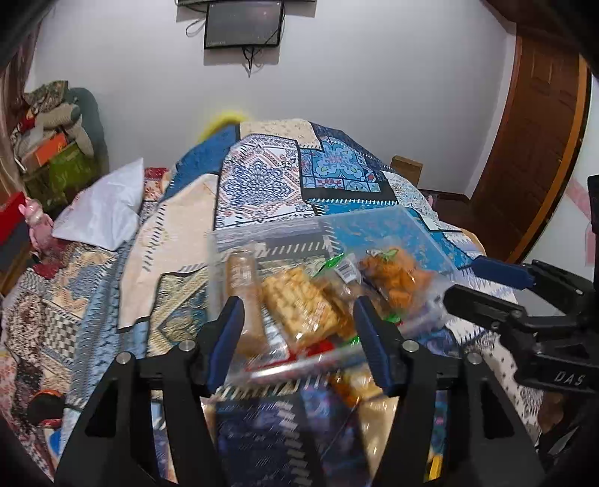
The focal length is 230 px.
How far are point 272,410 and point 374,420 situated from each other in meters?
0.091

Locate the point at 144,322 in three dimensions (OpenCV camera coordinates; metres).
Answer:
(-0.190, 0.098, 0.221)

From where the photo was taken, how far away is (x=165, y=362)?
0.062 m

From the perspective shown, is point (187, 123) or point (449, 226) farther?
point (187, 123)

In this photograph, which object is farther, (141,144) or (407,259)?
(141,144)

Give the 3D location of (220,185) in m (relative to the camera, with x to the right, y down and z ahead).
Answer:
(-0.157, -0.110, 0.424)

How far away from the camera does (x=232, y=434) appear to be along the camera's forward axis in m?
0.146

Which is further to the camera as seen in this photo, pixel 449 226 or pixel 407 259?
pixel 449 226

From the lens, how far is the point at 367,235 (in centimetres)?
35.3

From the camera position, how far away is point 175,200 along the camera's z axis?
0.375m

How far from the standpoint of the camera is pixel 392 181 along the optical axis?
55.0 centimetres

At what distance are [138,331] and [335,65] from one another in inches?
56.53

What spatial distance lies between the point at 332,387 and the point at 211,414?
12.0 cm

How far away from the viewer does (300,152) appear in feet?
1.656

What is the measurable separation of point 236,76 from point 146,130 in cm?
64.6

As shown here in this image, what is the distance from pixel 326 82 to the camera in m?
1.093

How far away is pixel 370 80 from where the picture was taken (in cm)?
109.8

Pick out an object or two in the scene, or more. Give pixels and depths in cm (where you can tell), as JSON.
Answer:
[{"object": "yellow biscuit packet", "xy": [303, 307], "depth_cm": 19.6}, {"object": "patterned quilt", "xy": [262, 180], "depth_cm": 45.9}, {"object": "clear plastic bin", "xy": [397, 221]}]
